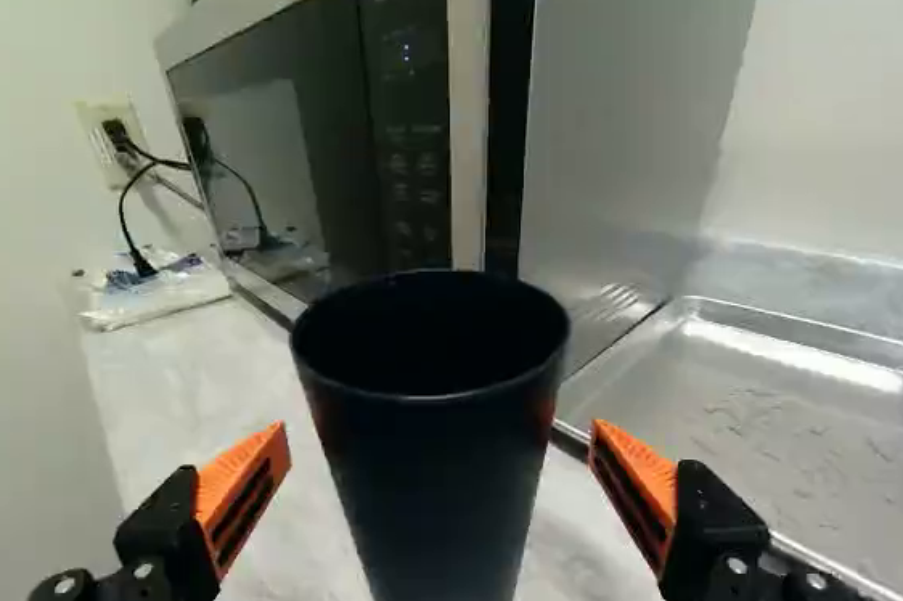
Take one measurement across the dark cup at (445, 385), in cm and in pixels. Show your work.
Actual size ≈ 13.7 cm
Endpoints: (408, 272), (513, 588)
Size in pixels = √((513 − 408)² + (588 − 272)²) = 333 px
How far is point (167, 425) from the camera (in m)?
0.34
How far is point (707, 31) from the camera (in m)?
0.28
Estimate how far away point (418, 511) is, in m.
0.11
